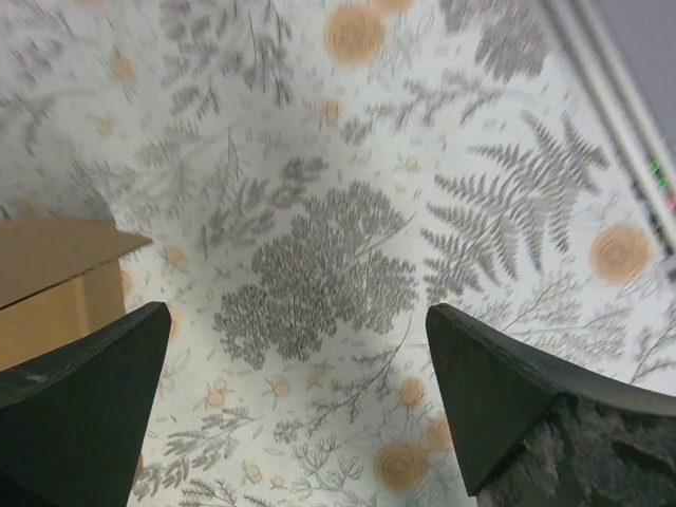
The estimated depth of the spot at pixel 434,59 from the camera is 31.5 centimetres.
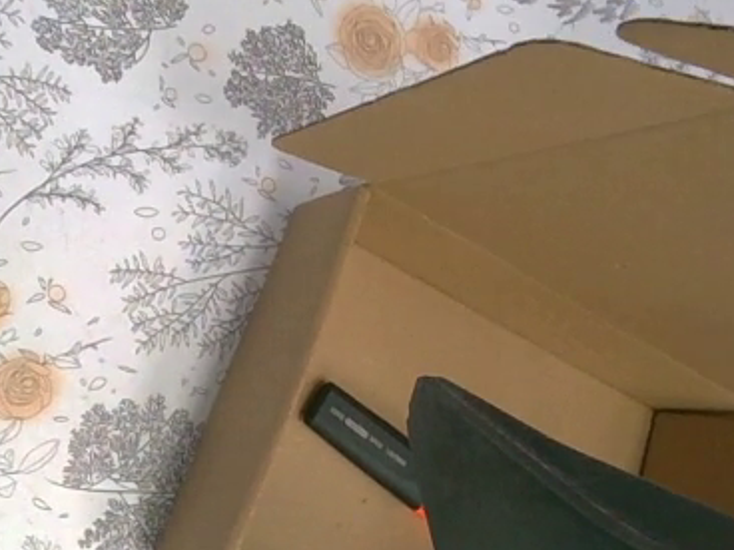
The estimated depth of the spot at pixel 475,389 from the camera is 47.3 centimetres.
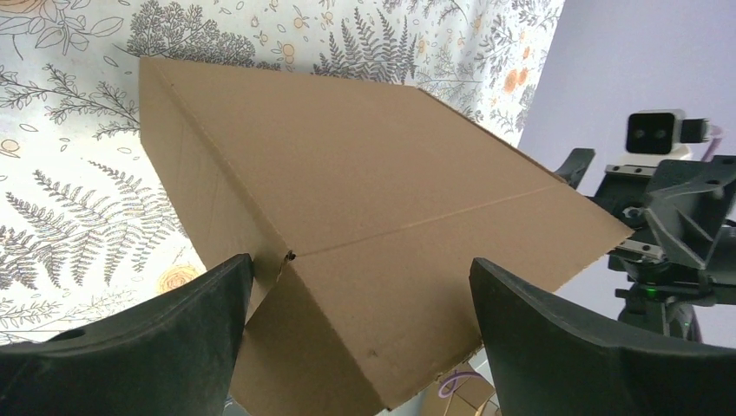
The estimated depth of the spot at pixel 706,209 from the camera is 29.0 centimetres.
